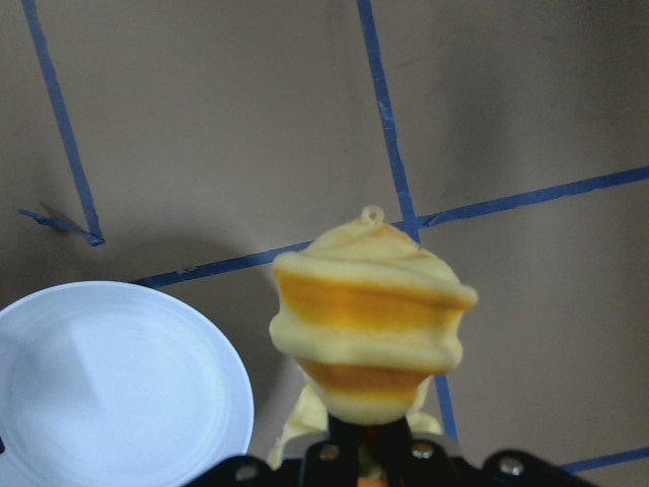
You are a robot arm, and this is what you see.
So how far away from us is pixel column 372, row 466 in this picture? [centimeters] Pixel column 372, row 466 sits about 12.8 cm away.
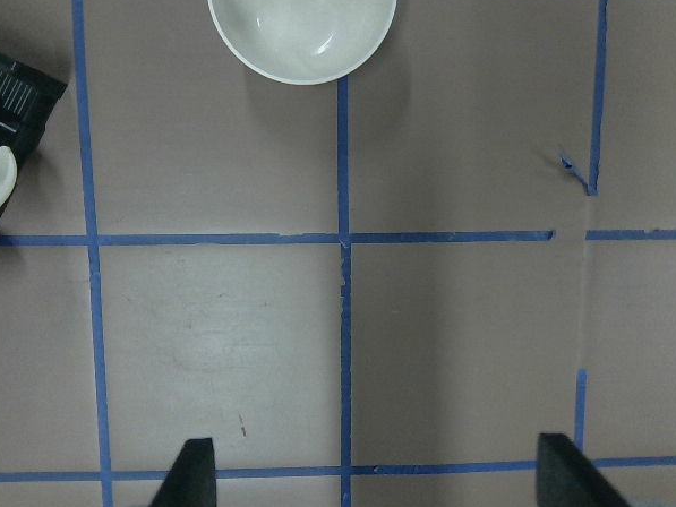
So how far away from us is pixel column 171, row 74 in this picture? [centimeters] Pixel column 171, row 74 sits about 48.3 cm away.
